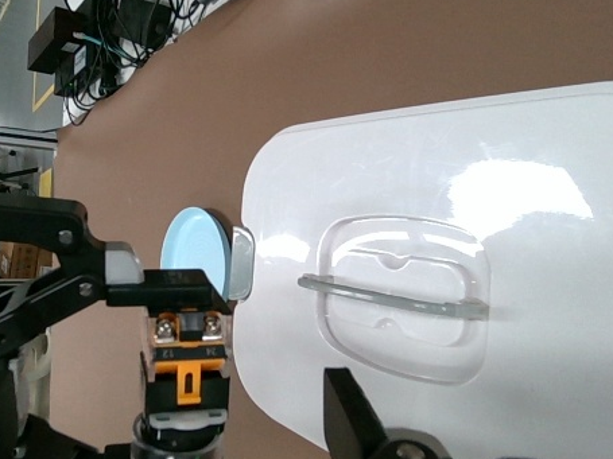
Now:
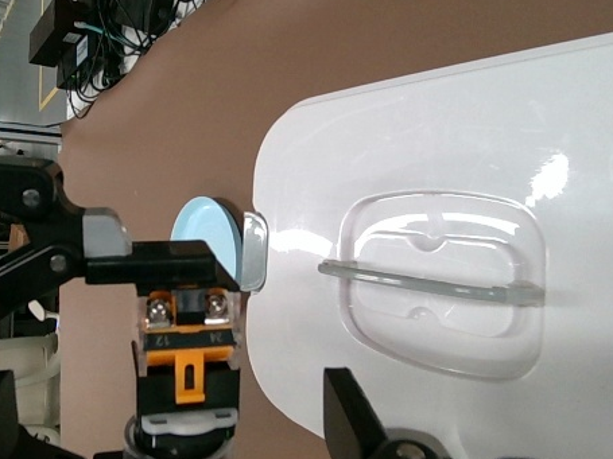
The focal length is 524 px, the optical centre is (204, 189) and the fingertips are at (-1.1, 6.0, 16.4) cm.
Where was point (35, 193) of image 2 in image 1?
[69, 233]
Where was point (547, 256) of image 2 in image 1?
[492, 277]
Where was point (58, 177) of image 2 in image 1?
[85, 217]
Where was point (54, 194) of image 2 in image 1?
[84, 234]
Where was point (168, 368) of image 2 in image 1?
[171, 375]
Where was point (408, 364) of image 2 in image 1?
[374, 368]
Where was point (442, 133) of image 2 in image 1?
[408, 166]
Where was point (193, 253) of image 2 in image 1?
[194, 282]
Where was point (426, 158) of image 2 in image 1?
[394, 186]
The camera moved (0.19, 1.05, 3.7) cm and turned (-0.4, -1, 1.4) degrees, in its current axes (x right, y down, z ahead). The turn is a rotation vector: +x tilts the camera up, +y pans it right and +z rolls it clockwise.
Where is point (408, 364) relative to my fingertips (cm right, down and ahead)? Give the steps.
Match in image 1: (374, 368)
Lens distortion: small
With the camera's turn undone = (374, 368) rotated by (0.4, 1, -1.4) degrees = (388, 361)
Disparity in x = 388 - 408 = -20 px
Pixels from centre = 388 - 204 = 184 px
Depth = (focal length · move right - pixels from centre · move ahead) / disparity = (524 · 0.19 - 184 · 3.7) / (-20) = (99.56 - 680.8) / (-20) = -581.24 / (-20) = 29.1 cm
Right of the camera ≈ 11.5 cm
Down from the camera ≈ 9.8 cm
From the fingertips = (right, down, depth) - fingertips = (11.5, 9.8, 29.1) - (-1.1, 6.0, 16.4) = (12.6, 3.8, 12.7) cm
Is that point where the fingertips would close? no
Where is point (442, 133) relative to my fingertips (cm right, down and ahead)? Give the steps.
Match in image 1: (408, 166)
Lens distortion: small
With the camera's turn undone = (408, 166) rotated by (0.4, 1, -1.4) degrees = (418, 157)
Disparity in x = 418 - 442 = -24 px
Pixels from centre = 418 - 204 = 214 px
Depth = (focal length · move right - pixels from centre · move ahead) / disparity = (524 · 0.19 - 214 · 3.7) / (-24) = (99.56 - 791.8) / (-24) = -692.24 / (-24) = 28.8 cm
Right of the camera = (x - centre x) · depth / focal length = (442 - 204) · 28.8 / 524 = 13.1 cm
Down from the camera = (y - centre y) · depth / focal length = (133 - 189) · 28.8 / 524 = -3.1 cm
From the fingertips = (right, down, depth) - fingertips = (13.1, -3.1, 28.8) - (-1.1, 6.0, 16.4) = (14.2, -9.1, 12.4) cm
Is that point where the fingertips would close? no
